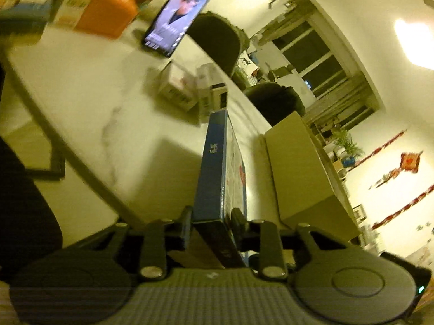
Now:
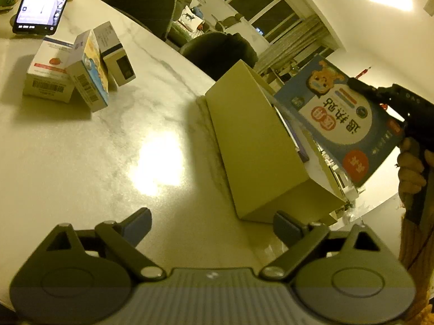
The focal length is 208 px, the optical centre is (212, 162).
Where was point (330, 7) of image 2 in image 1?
[376, 66]
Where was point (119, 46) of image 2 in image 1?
[223, 84]
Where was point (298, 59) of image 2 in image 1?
[341, 117]
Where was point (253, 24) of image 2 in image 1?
[303, 77]
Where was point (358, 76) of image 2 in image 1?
[394, 138]
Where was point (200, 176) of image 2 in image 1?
[259, 186]
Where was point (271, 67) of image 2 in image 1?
[314, 123]
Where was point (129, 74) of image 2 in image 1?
[223, 105]
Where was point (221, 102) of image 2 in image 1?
[276, 140]
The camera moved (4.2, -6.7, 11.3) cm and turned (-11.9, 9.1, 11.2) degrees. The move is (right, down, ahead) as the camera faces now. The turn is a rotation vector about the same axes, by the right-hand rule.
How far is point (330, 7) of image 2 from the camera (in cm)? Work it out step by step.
In image 1: (376, 66)
Lens distortion: too large to triangulate
Estimated depth ≈ 249.0 cm
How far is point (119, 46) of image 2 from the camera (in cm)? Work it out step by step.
In image 1: (223, 84)
Lens distortion: too large to triangulate
Estimated depth ≈ 19.9 cm
